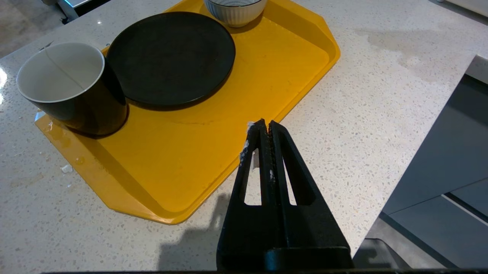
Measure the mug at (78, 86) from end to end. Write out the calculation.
Real span ≈ 9.1 cm
Opposite edges: (55, 118), (102, 54)
Span in pixels = sqrt((102 - 55)^2 + (118 - 54)^2) = 79 px
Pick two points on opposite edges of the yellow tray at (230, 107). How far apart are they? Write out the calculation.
Real span ≈ 41.2 cm
Opposite edges: (86, 182), (339, 52)
Span in pixels = sqrt((339 - 86)^2 + (182 - 52)^2) = 284 px
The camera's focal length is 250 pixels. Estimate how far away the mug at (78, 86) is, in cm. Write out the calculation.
Depth = focal length * real span / span in pixels = 250 * 9.1 / 79 = 28.8 cm
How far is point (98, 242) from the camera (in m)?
0.28
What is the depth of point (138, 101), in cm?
35.0
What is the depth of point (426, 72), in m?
0.41
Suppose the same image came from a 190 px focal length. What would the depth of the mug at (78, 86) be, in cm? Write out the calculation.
Depth = focal length * real span / span in pixels = 190 * 9.1 / 79 = 21.9 cm
